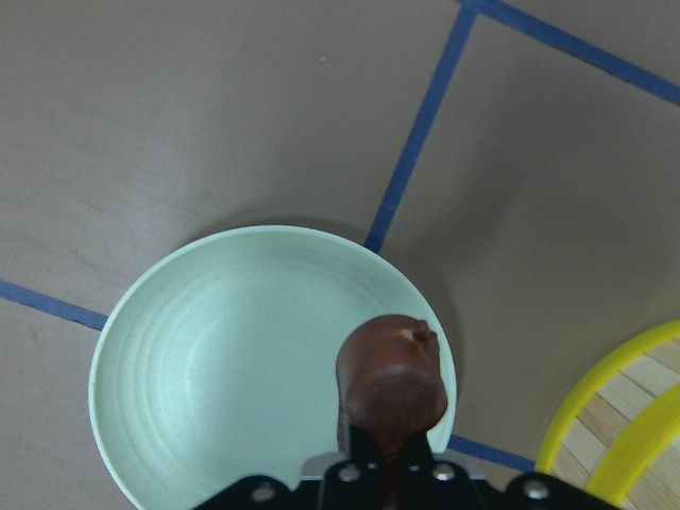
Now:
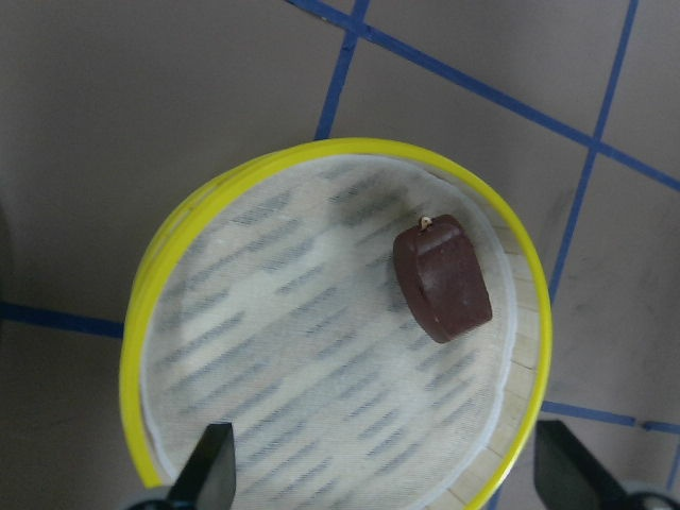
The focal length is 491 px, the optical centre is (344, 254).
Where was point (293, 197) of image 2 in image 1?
out of view
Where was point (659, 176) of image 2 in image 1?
out of view
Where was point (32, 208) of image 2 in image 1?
[484, 353]
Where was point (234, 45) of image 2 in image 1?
out of view
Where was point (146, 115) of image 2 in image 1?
[601, 270]
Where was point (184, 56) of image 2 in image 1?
[650, 212]
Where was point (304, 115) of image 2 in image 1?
out of view
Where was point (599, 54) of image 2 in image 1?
out of view
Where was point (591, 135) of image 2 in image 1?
out of view
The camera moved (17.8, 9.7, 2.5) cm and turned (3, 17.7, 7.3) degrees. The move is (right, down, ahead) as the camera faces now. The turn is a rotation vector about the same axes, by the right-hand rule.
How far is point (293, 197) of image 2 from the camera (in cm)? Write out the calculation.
In image 1: out of view, so can't triangulate
Depth ≈ 24.7 cm
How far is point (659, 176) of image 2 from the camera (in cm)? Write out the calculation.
In image 1: out of view, so can't triangulate
Depth ≈ 46.7 cm
